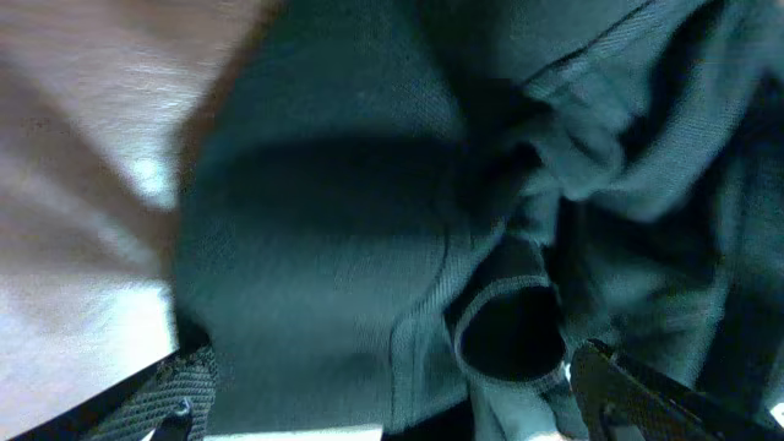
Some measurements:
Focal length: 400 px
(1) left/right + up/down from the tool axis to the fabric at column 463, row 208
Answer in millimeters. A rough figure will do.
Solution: 20 millimeters to the right; 27 millimeters up
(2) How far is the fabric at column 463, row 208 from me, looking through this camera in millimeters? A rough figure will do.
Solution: 109 millimeters
